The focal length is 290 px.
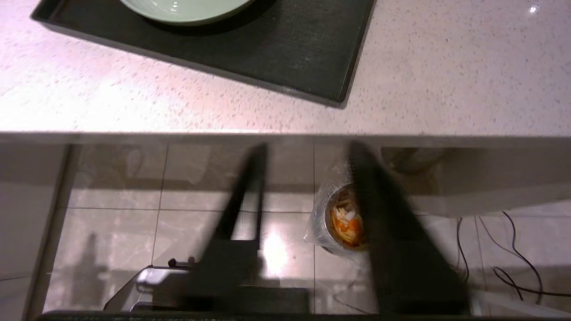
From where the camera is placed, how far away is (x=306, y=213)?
1.091m

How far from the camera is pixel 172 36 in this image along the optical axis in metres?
0.308

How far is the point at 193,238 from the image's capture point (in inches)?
42.24

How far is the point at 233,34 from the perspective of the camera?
0.308 meters

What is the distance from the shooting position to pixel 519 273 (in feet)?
3.298

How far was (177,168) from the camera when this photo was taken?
1152 millimetres

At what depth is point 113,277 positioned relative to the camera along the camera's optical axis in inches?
41.00

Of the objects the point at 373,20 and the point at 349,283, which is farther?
the point at 349,283

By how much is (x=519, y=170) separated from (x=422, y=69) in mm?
629

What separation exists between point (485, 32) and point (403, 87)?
4.56 inches

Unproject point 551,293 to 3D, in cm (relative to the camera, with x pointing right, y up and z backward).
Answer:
(92.0, -45.8, -98.7)

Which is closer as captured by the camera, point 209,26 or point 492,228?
point 209,26

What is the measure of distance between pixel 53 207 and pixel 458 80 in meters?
1.323

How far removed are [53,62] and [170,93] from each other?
13.6 centimetres

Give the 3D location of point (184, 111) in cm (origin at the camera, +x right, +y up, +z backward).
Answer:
(-10.0, 5.0, -28.6)

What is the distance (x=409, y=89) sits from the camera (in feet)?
0.942

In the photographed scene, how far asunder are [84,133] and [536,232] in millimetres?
1381

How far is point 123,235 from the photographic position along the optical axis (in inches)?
42.64

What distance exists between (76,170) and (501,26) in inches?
54.91

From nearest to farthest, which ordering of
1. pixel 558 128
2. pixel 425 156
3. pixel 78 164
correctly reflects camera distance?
pixel 558 128 → pixel 425 156 → pixel 78 164

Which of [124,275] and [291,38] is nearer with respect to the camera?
[291,38]

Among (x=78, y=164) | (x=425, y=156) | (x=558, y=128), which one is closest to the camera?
(x=558, y=128)

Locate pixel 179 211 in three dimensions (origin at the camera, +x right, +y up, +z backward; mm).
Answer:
(-405, -194, -1102)
